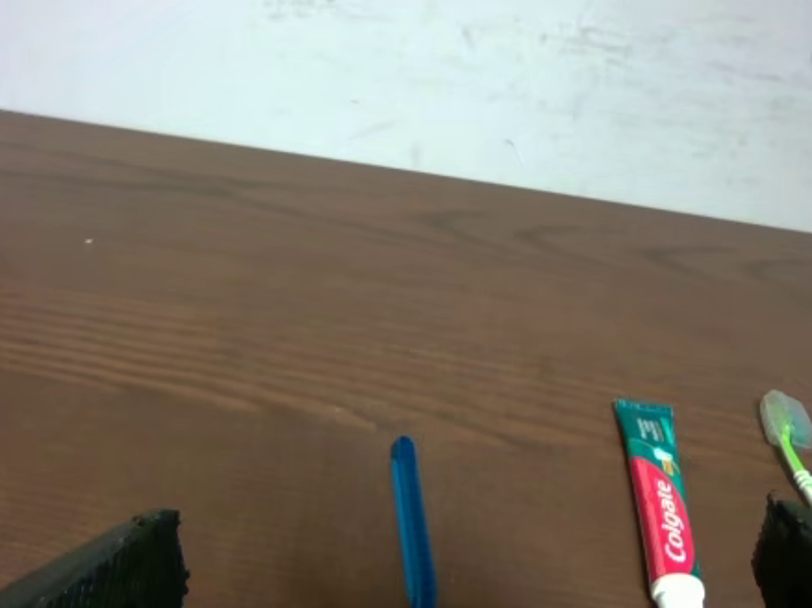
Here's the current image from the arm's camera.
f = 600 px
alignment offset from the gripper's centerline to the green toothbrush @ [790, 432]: Right by 193 mm, then down by 137 mm
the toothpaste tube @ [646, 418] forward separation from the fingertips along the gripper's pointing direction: 212 mm
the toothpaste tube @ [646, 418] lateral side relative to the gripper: Right
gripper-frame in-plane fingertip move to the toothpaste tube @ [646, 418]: Right by 106 mm, then down by 125 mm
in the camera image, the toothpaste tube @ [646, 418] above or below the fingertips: Above
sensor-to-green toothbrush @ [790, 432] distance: 347 mm
